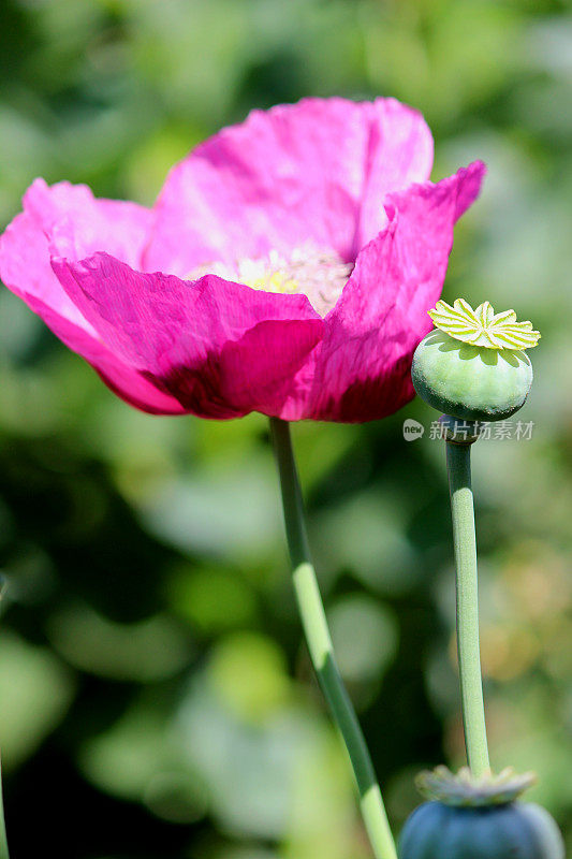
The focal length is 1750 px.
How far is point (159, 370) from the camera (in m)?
0.435
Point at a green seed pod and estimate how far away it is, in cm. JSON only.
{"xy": [474, 362], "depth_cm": 37.5}
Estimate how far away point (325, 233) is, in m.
0.540
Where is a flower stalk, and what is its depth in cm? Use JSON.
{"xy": [466, 605], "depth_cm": 37.2}
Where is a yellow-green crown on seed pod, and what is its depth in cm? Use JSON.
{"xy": [483, 325], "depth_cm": 37.8}
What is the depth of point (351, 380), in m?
0.434
